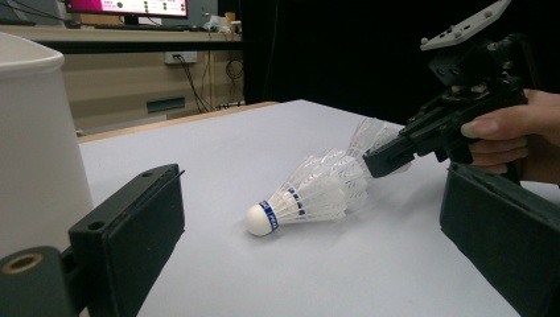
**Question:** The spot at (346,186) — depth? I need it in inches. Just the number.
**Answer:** 9.6

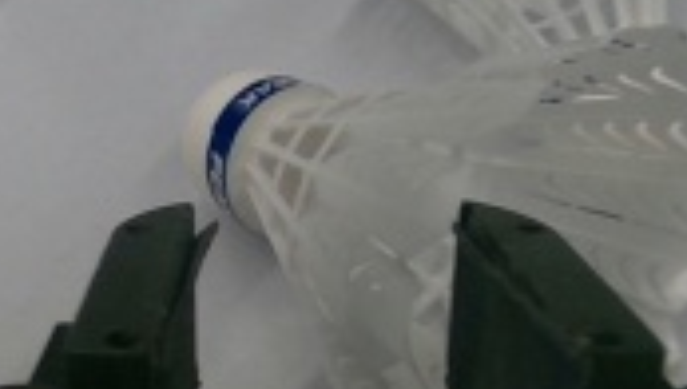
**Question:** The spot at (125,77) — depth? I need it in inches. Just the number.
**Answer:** 7.2

